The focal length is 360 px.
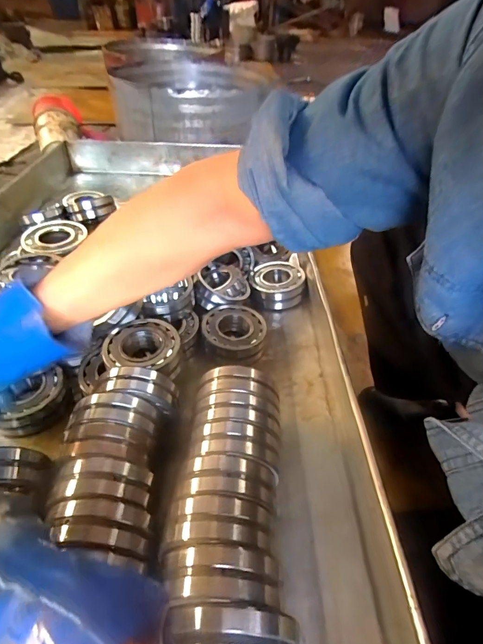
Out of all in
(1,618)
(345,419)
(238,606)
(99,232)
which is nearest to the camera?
(1,618)

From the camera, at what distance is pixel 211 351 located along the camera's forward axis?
650mm

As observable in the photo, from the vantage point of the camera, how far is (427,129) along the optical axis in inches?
8.73

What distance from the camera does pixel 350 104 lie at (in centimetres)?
23.9

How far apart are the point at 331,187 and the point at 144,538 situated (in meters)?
0.352

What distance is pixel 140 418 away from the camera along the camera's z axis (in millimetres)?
430

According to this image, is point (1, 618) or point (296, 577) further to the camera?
point (296, 577)

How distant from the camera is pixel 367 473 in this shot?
0.495 metres

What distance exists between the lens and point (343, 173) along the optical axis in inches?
9.96

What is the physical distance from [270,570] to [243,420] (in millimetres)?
150

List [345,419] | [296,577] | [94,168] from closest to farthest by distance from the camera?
[296,577] < [345,419] < [94,168]

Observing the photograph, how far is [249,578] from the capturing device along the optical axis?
0.991ft

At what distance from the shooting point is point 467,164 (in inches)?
7.65

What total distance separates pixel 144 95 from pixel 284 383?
1047mm

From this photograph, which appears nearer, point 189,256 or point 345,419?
point 189,256

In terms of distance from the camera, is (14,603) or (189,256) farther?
(189,256)

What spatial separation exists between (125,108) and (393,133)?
1.294m

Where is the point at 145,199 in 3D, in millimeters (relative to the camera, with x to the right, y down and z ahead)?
(-89, -112, 335)

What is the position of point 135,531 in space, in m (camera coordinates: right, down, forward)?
(-0.102, 0.200, 0.339)

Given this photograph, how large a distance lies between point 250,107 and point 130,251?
1168mm

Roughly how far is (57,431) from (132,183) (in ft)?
3.169

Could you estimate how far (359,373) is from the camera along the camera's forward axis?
81.0cm

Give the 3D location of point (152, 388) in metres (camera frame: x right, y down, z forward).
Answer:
(-0.114, 0.086, 0.460)
